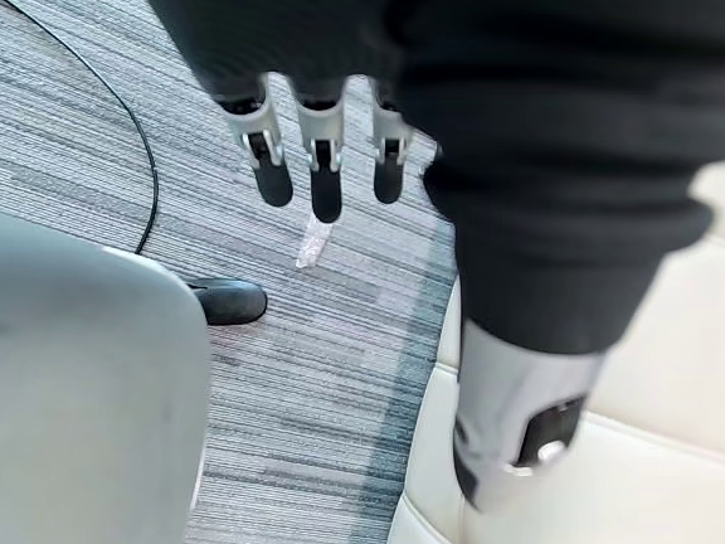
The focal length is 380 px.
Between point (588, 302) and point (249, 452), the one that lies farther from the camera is point (249, 452).
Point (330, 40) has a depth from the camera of 69mm.
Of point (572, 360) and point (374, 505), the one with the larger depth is point (374, 505).
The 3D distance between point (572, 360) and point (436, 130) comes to 45mm.
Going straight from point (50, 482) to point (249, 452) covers 457mm.
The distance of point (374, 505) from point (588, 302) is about 669mm.
